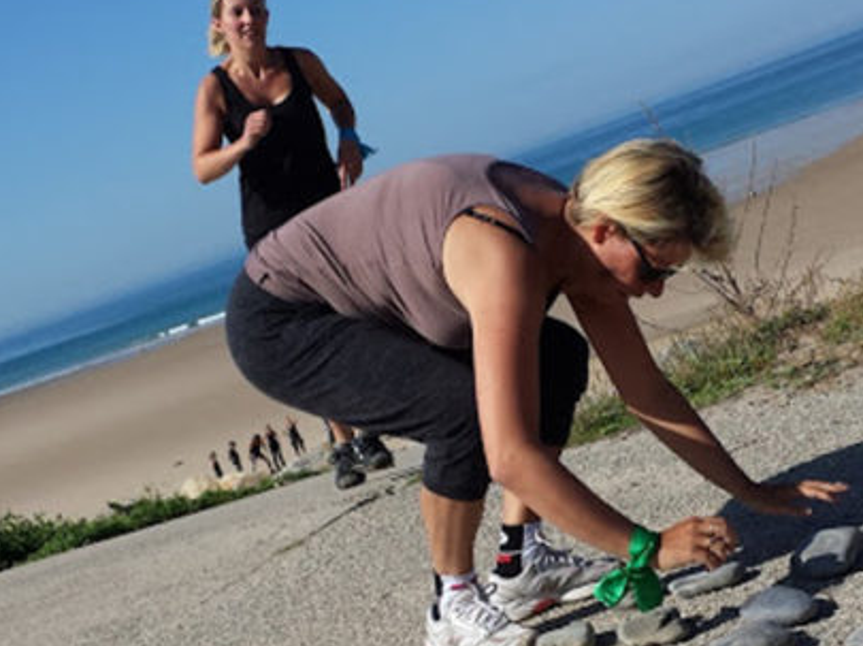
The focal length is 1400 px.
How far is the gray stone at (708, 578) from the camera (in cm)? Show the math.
Edges: (670, 592), (747, 569)
Actual size ≈ 21.5 cm
Size in the image = √((747 − 670)² + (592 − 569)²) = 80 px
Depth = focal length × actual size ÷ size in the image = 1400 × 21.5 ÷ 80 = 376.2 cm
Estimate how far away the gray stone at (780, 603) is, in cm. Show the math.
Edges: (742, 605), (818, 615)
Actual size ≈ 18.5 cm
Size in the image = √((818 − 742)² + (615 − 605)²) = 77 px
Depth = focal length × actual size ÷ size in the image = 1400 × 18.5 ÷ 77 = 336.4 cm
